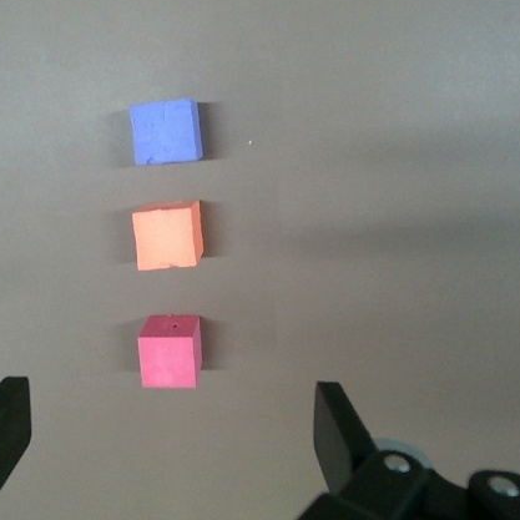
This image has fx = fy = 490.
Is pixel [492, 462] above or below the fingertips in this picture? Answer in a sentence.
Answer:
In the picture, pixel [492, 462] is below the fingertips.
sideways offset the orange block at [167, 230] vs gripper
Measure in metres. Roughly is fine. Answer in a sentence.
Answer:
The arm's lateral step to align the jaws with the orange block at [167, 230] is 0.03 m left.
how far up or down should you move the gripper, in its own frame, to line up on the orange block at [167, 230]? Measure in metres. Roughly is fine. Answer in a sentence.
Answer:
The TCP, moving up or down in gripper coordinates to center on the orange block at [167, 230], needs to go 0.03 m up.
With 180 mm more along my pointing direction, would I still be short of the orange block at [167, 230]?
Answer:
Yes
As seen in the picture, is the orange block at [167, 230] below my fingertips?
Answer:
No.
